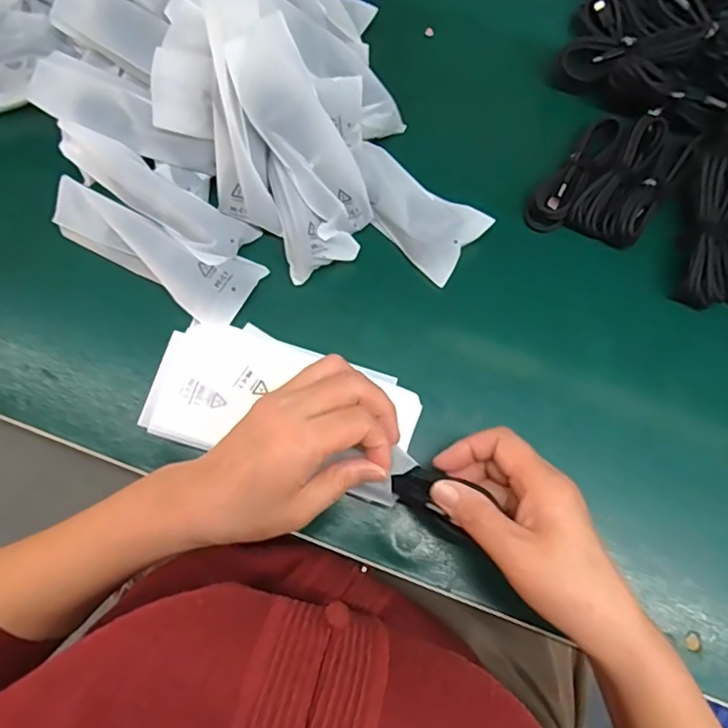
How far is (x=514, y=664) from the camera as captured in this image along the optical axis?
0.43m

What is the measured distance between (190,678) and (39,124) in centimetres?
48.3

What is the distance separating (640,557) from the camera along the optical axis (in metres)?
0.38

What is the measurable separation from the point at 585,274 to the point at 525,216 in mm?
66

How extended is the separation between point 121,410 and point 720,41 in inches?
20.99

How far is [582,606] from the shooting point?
0.27 m

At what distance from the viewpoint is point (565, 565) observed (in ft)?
0.89

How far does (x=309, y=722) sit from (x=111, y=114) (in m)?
0.42

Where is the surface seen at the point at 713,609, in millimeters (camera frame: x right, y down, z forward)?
(234, 164, 361)

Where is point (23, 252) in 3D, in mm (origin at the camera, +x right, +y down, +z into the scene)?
(-341, -112, 542)

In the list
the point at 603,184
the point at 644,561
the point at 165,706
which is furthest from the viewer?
the point at 603,184

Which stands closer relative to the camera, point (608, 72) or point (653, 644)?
point (653, 644)

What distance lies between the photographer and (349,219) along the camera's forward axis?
41.5 centimetres

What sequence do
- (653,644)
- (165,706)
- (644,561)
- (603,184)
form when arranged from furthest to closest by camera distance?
(603,184) → (644,561) → (653,644) → (165,706)

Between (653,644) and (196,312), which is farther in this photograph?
(196,312)

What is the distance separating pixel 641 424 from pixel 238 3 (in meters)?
0.39

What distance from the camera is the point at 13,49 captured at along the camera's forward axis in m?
0.45

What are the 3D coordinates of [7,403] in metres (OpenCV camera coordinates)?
(-0.260, 0.029, 0.394)

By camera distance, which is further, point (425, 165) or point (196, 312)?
point (425, 165)

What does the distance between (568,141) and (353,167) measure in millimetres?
193

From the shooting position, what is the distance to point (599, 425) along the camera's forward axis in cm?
39.9

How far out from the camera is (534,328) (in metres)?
0.42

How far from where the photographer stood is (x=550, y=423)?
1.312 feet
